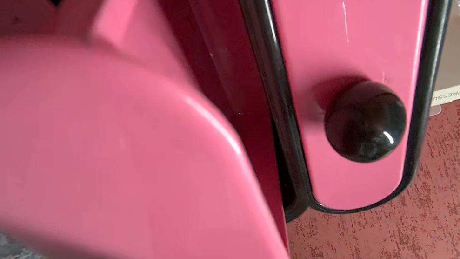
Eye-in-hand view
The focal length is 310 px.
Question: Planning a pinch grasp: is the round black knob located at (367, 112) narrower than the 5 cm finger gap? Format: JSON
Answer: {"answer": true}

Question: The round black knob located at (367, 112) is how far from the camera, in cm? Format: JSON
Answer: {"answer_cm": 11.8}

